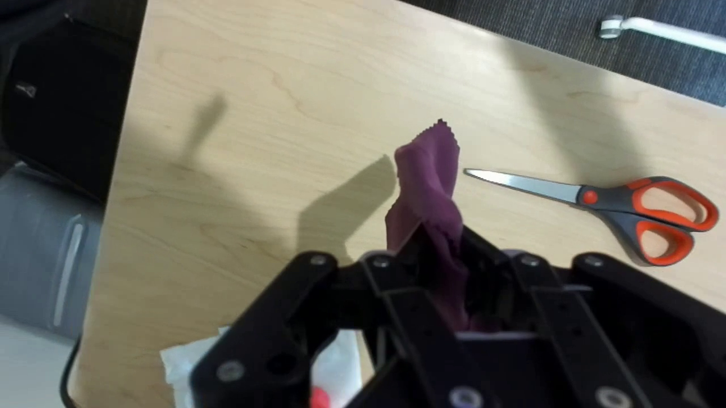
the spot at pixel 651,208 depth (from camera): 35.7 cm
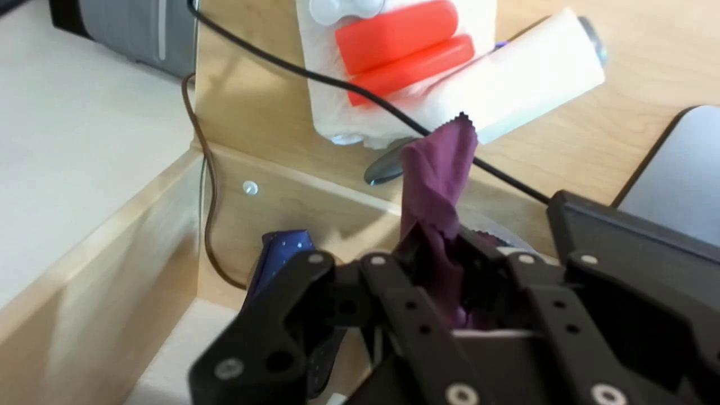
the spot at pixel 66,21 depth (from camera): 110.3 cm
